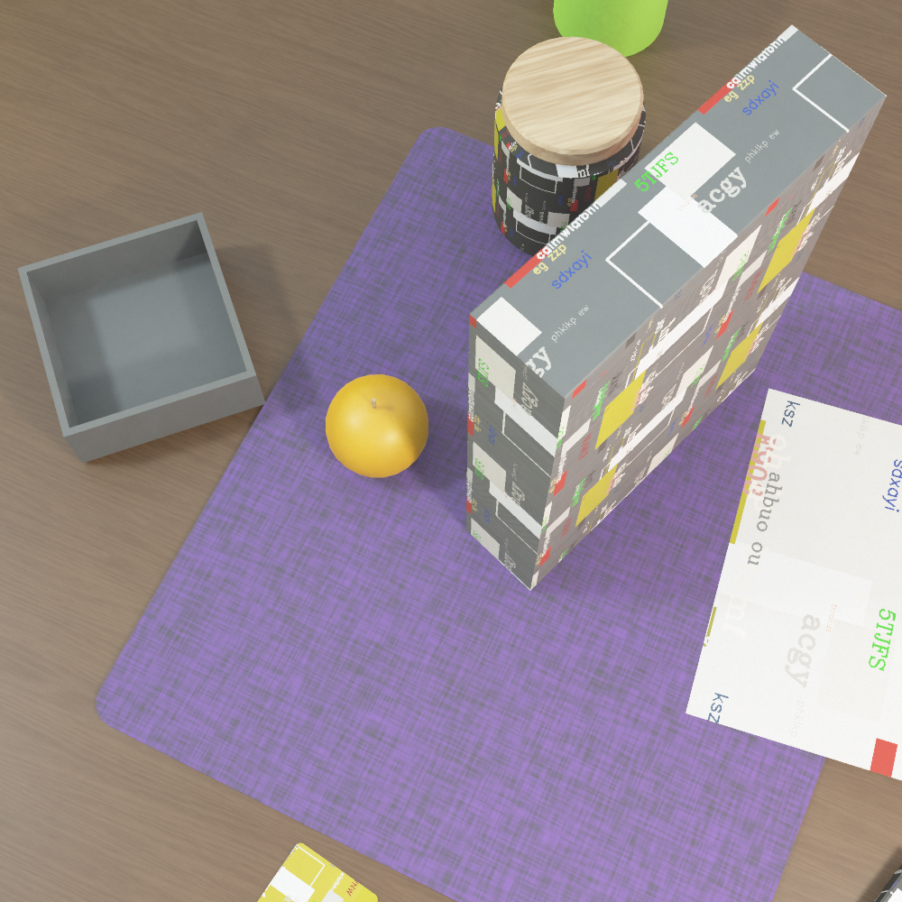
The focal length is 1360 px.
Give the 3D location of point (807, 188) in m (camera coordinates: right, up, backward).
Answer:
(0.156, 0.115, -0.595)

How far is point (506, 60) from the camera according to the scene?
93.5cm

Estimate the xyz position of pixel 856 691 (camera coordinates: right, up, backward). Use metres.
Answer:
(0.230, -0.136, -0.773)

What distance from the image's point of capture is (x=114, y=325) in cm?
85.7

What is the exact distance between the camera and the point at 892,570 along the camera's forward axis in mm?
799

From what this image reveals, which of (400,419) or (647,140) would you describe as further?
(647,140)

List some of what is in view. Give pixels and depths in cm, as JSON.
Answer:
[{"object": "jar", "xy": [562, 136], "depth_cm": 76.4}, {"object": "tray", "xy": [139, 337], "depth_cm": 85.3}]

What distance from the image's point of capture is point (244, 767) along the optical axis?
2.493 feet

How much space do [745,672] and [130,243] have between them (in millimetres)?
448

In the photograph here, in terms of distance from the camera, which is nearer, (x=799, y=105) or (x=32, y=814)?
(x=799, y=105)

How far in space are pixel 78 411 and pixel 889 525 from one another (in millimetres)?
494

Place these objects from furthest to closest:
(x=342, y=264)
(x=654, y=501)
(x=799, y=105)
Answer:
1. (x=342, y=264)
2. (x=654, y=501)
3. (x=799, y=105)

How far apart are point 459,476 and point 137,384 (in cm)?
20.7

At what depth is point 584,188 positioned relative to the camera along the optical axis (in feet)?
2.592

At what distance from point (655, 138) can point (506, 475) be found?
0.346 metres

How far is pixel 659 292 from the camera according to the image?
55.0 cm

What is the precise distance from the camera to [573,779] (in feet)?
2.482

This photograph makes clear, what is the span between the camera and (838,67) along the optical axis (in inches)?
23.20
